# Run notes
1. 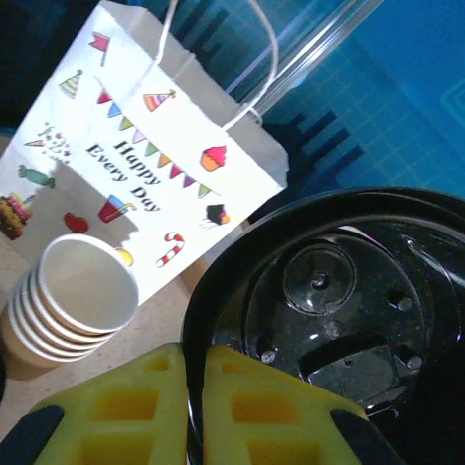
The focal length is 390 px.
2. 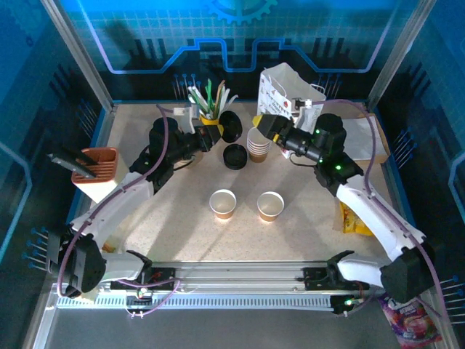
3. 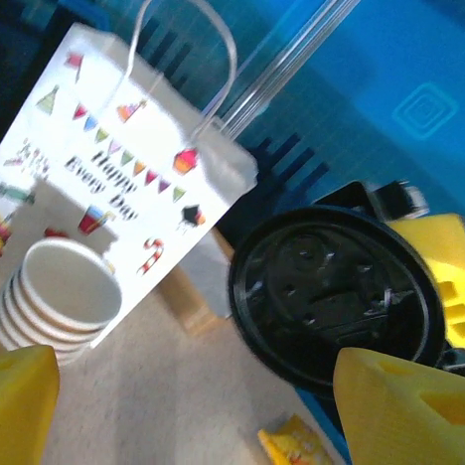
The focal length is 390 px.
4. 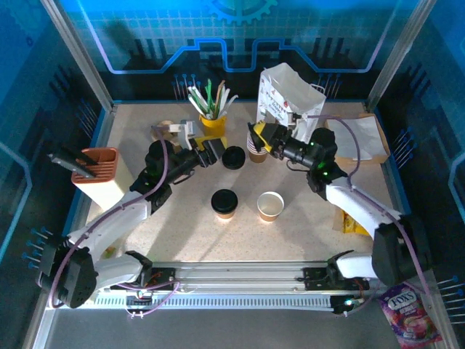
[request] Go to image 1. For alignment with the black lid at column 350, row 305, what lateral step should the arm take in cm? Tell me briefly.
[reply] Looks like 3.9 centimetres to the right.
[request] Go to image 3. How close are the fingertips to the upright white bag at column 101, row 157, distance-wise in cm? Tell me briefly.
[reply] The fingertips are 30.4 centimetres from the upright white bag at column 101, row 157.
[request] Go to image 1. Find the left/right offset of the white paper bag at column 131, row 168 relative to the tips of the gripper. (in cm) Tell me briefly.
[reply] Probably 6.0 centimetres to the left.
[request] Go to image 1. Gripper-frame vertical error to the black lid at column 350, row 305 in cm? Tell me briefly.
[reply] Shift 1.1 centimetres up to line up.
